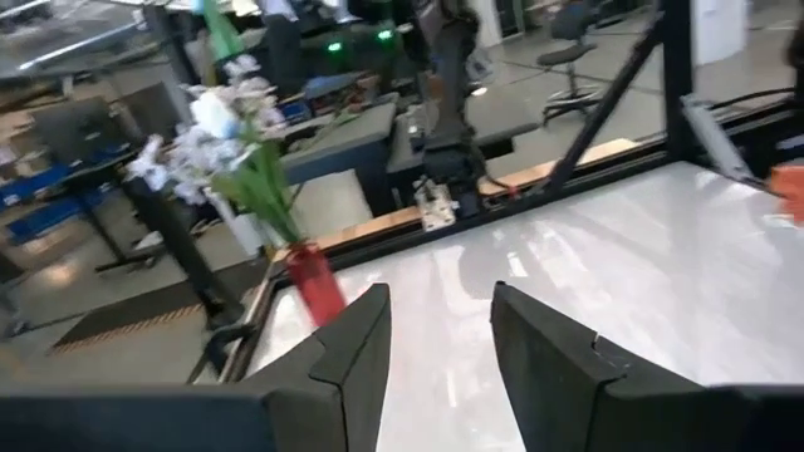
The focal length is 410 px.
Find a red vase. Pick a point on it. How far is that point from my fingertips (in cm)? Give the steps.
Where the fingertips would meet: pixel (443, 301), depth ≈ 11.0 cm
Red vase: pixel (308, 264), depth ≈ 52.1 cm
Ahead = object depth - fingertip depth = 52.1 - 11.0 = 41.1 cm
Right of the fingertips ≈ -13.4 cm
Down from the fingertips ≈ 2.5 cm
Straight-line distance = √(ahead² + right² + down²) = √(41.1² + (-13.4)² + 2.5²) = 43.3 cm
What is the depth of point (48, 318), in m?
3.23
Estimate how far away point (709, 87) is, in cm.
319.2
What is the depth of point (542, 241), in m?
0.58
